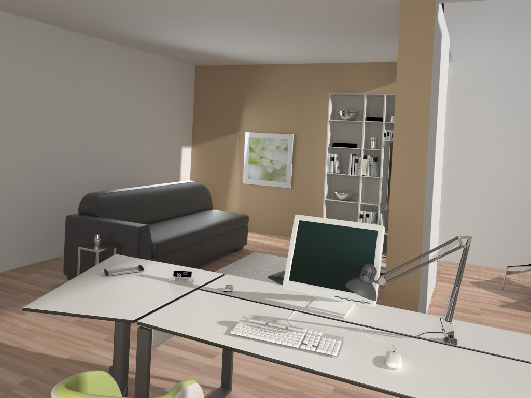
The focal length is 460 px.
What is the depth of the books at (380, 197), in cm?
612.0
